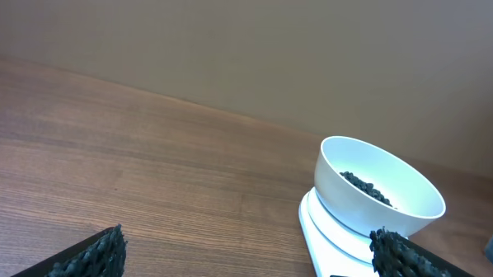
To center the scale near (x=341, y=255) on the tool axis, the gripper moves 10.0 centimetres right and 17.5 centimetres down.
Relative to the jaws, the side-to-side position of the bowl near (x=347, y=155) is 14.5 centimetres right.
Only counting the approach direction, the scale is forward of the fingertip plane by 15.3 centimetres.
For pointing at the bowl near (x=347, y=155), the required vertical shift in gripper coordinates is down.
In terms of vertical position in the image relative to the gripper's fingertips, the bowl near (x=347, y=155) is further up.
